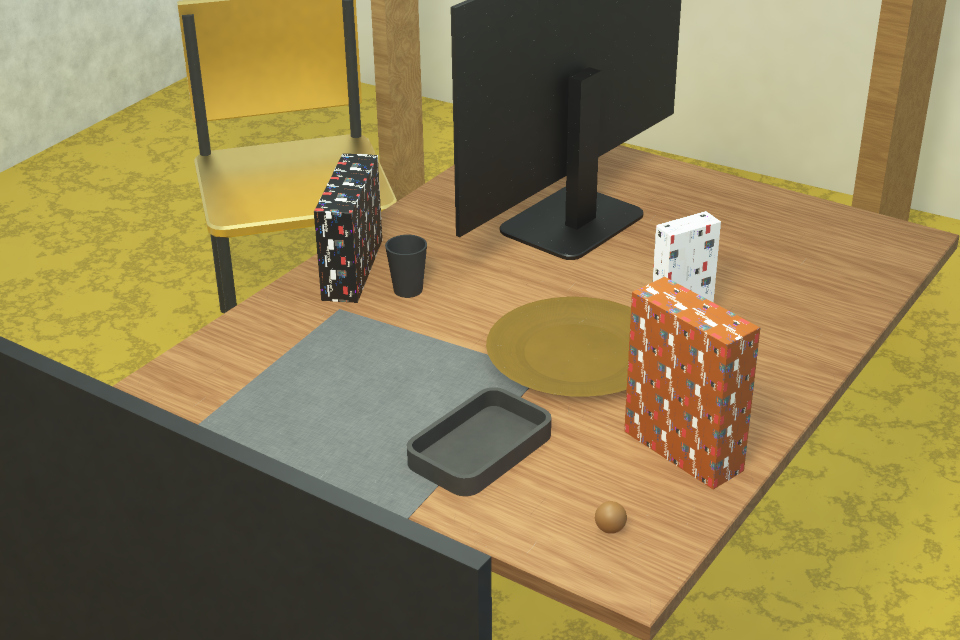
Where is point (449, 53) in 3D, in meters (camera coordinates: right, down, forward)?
(-0.104, -0.909, 4.757)

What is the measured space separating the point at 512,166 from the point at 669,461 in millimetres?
593

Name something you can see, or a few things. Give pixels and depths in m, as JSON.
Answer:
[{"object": "cup", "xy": [407, 264], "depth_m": 2.167}, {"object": "tray", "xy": [478, 441], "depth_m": 1.884}]

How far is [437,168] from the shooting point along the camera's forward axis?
442.1cm

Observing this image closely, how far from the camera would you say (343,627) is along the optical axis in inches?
51.04

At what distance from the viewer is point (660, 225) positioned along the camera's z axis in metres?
2.044

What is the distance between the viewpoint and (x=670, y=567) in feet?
5.501

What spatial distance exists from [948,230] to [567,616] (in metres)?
1.952

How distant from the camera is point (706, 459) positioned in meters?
1.787

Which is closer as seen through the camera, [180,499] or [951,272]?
[180,499]

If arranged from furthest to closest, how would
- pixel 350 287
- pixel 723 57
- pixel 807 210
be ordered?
pixel 723 57 > pixel 807 210 > pixel 350 287

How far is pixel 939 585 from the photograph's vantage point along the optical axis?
110.29 inches

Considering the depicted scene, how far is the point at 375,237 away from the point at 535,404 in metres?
0.531

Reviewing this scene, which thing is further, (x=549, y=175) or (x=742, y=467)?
(x=549, y=175)

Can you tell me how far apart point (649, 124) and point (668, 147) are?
2032mm

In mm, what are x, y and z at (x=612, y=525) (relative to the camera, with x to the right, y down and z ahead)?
(162, 251, 1707)

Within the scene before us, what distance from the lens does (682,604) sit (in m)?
2.764

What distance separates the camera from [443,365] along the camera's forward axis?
6.706 feet
